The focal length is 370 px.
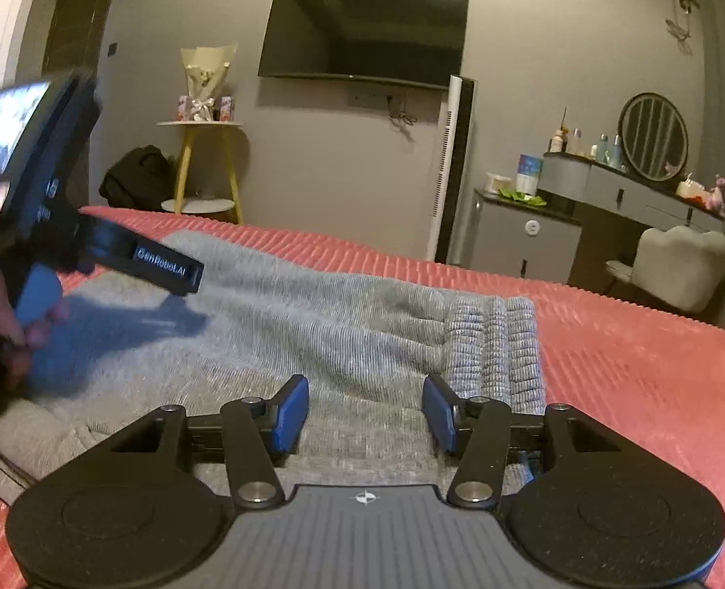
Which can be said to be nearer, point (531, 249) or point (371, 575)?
point (371, 575)

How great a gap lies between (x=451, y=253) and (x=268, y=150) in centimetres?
105.3

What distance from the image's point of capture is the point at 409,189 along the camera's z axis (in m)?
1.75

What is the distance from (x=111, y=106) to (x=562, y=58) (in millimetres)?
2577

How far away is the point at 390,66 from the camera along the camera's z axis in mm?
1466

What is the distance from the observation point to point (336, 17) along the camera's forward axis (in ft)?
4.59

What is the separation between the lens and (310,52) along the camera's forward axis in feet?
4.87

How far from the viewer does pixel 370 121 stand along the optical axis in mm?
1662

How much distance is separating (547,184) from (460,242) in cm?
46.7

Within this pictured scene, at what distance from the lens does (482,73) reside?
1.41m

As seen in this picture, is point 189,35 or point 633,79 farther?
point 189,35

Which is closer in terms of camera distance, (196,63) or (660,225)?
(660,225)

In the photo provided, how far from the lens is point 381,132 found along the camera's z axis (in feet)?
5.49

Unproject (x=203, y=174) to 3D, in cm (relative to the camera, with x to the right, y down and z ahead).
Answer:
(-86.9, -65.8, 181.6)

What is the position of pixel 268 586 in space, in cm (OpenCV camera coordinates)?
(-1.3, 3.9, 3.7)

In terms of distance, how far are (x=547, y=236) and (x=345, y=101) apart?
1.12m

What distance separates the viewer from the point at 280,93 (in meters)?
1.65

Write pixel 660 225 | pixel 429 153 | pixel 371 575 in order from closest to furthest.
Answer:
pixel 371 575, pixel 660 225, pixel 429 153

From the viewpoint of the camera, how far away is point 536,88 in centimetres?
137.0

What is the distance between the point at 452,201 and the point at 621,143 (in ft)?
3.00

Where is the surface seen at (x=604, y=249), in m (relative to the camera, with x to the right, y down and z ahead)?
(1.003, -0.192, 1.294)

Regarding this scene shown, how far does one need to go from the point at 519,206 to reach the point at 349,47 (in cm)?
106.0

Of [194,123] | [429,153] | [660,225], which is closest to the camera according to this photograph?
[660,225]
